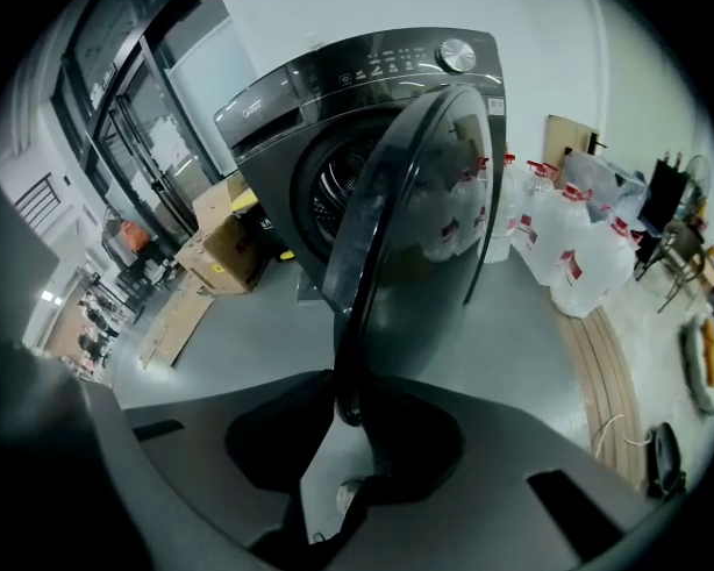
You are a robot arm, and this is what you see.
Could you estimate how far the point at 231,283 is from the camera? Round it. Maybe 105 centimeters.
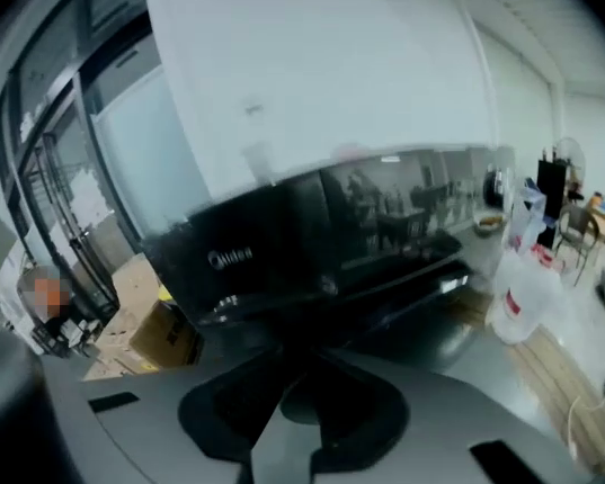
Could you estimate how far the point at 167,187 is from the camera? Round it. Maybe 106 centimeters.
